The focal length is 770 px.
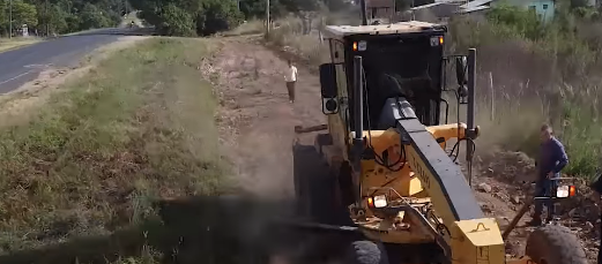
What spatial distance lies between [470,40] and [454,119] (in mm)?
16034

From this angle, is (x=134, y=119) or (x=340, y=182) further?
(x=134, y=119)

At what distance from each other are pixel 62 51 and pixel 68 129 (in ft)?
101

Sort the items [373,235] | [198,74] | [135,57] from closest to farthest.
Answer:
1. [373,235]
2. [198,74]
3. [135,57]

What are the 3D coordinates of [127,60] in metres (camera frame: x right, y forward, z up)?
(-7.85, 34.99, 3.25)

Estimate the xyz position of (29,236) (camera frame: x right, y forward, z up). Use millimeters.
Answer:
(-3499, 9992, -1355)

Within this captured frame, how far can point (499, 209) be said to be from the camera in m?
11.1

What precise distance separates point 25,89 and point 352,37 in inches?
785

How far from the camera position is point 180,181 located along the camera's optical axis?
13.0m

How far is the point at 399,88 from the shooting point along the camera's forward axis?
8.21 meters

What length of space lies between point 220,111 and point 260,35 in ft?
122

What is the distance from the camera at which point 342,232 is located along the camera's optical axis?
8.88 metres

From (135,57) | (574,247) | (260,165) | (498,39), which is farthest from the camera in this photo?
(135,57)

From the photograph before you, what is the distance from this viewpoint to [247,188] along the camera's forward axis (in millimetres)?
12781

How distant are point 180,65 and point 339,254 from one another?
2431 cm

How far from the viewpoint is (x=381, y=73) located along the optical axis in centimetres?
819

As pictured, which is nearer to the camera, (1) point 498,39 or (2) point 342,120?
(2) point 342,120

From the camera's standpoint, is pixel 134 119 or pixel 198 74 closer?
pixel 134 119

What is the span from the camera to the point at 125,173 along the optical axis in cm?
1345

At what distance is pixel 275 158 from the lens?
50.8 feet

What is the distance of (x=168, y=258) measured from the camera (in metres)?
9.13

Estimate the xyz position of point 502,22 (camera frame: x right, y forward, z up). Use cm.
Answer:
(724, 2778, 395)

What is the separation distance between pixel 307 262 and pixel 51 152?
734 centimetres
